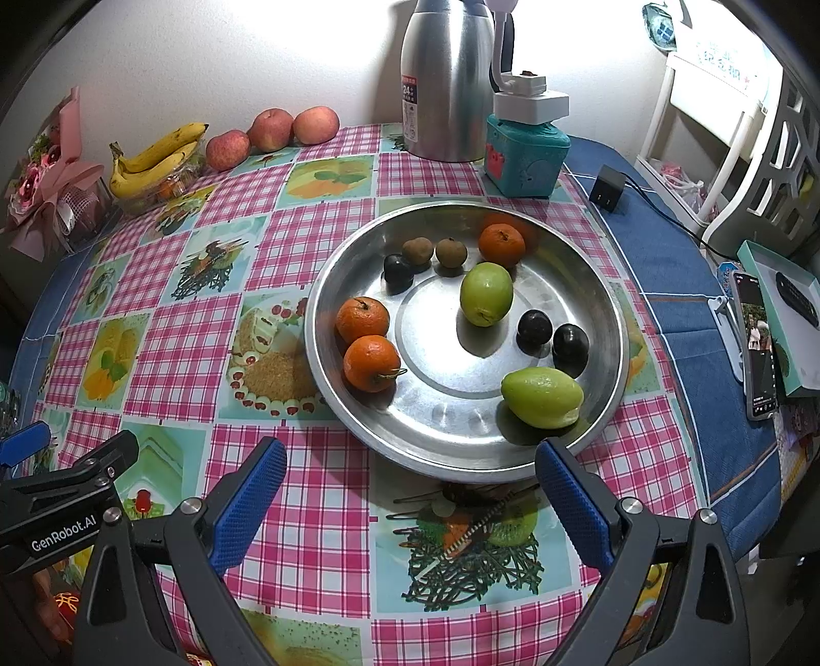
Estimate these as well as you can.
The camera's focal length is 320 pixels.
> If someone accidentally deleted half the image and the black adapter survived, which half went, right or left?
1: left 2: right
1
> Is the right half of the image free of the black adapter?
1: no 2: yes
1
